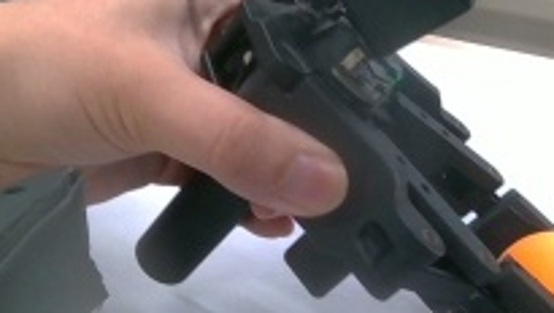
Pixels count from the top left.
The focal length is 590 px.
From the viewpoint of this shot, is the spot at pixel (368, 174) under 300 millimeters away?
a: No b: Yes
b
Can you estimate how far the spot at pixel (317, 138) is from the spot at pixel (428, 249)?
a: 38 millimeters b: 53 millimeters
a
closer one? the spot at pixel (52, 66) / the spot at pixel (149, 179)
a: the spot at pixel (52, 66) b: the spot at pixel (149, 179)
a
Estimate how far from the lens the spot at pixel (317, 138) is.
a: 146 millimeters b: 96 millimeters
a
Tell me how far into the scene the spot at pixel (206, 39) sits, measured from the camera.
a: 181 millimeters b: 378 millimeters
a
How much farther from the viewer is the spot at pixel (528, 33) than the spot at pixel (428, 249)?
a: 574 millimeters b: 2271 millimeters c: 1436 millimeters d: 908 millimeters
c
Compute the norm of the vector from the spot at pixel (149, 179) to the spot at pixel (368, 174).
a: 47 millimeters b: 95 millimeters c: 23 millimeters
b
